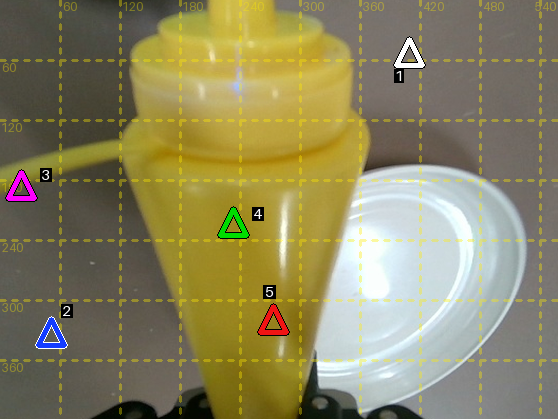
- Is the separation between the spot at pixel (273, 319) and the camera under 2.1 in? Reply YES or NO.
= NO
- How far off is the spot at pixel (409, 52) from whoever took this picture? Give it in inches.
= 7.8
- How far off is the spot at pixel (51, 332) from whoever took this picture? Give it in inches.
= 9.1
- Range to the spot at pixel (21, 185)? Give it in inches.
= 7.3
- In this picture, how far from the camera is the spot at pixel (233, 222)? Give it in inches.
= 5.0
